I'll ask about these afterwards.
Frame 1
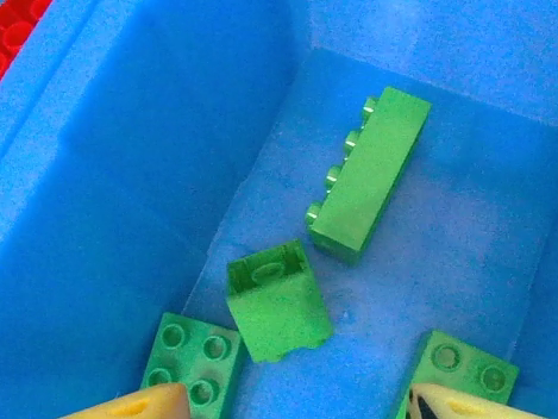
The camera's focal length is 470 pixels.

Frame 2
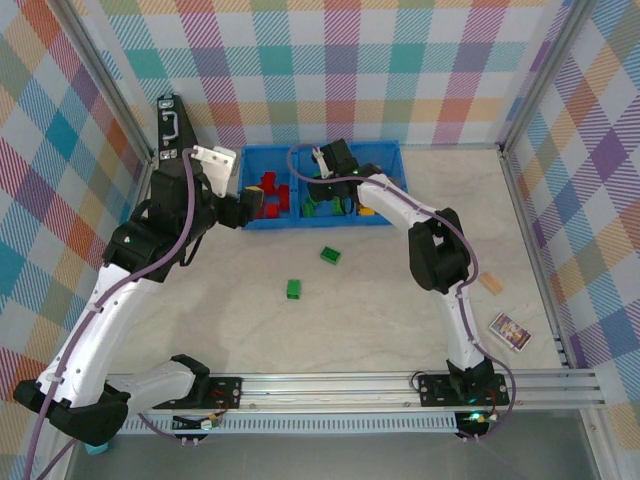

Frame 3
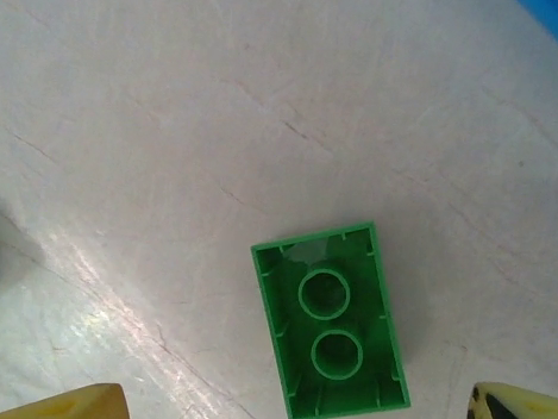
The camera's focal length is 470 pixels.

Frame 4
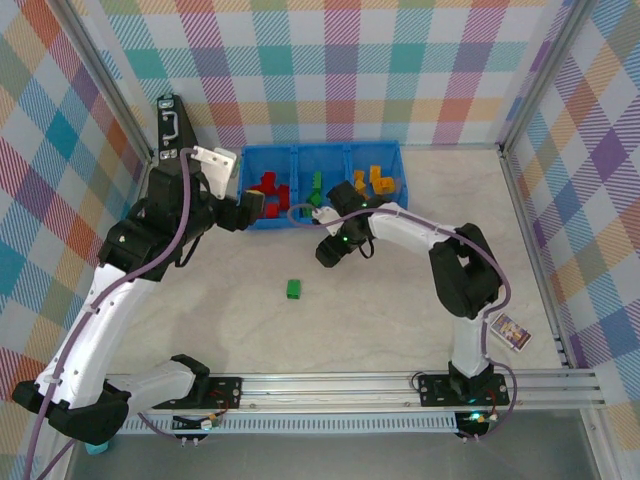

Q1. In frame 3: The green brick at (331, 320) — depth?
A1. Estimated at 12.6 centimetres.

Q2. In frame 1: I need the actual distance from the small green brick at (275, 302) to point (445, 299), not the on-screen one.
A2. About 7.1 centimetres.

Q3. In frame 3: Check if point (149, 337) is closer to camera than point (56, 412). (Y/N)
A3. N.

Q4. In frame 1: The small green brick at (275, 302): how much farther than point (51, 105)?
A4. 6.2 centimetres behind.

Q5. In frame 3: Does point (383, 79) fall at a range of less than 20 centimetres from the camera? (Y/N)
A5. Y.

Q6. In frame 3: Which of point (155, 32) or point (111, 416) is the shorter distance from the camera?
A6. It looks like point (111, 416) is nearer.

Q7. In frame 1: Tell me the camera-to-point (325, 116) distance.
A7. 21.3 centimetres or so.

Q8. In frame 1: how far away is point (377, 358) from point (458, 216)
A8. Somewhere around 6.8 centimetres.

